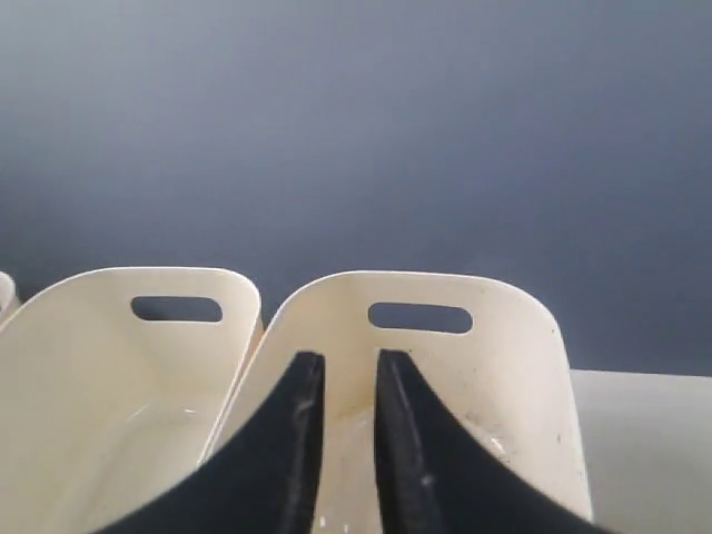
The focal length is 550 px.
The spot at (425, 511) sits 6 cm from the camera.
The spot at (550, 144) is at a depth of 69 cm.
Between the spot at (550, 144) and the spot at (634, 330), the distance is 35 cm.
Relative to the camera, the spot at (634, 330) sits at a depth of 84 cm.
From the lens, the spot at (589, 461) is about 40 cm away.
The spot at (349, 431) appears at a camera distance of 43 cm.
Seen from the camera, the spot at (441, 33) lies at a depth of 63 cm.
From the viewpoint of this photo, the spot at (149, 99) is 75 cm away.
